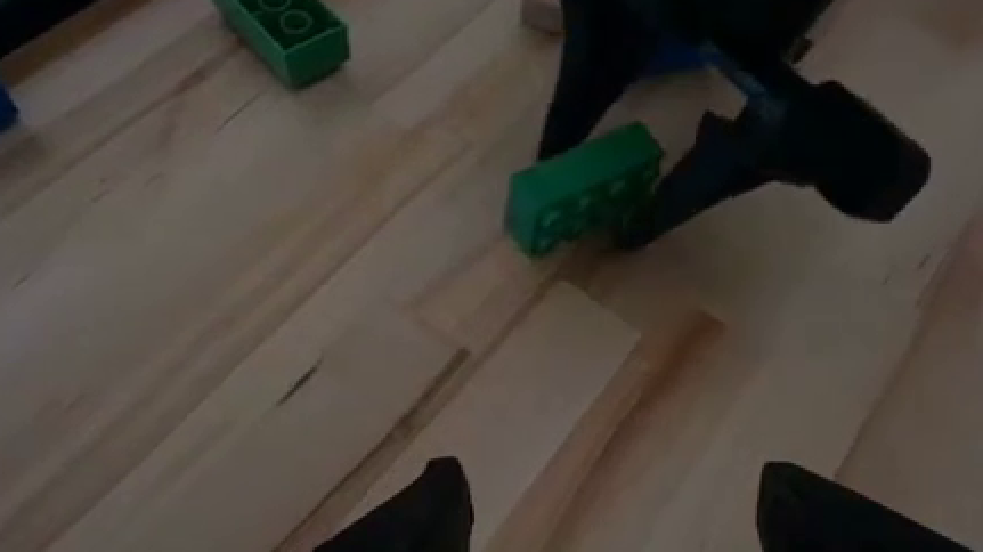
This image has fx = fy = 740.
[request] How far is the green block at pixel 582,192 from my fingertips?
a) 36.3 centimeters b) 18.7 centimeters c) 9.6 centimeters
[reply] b
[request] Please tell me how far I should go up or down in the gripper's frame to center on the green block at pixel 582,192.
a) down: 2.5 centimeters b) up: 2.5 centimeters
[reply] b
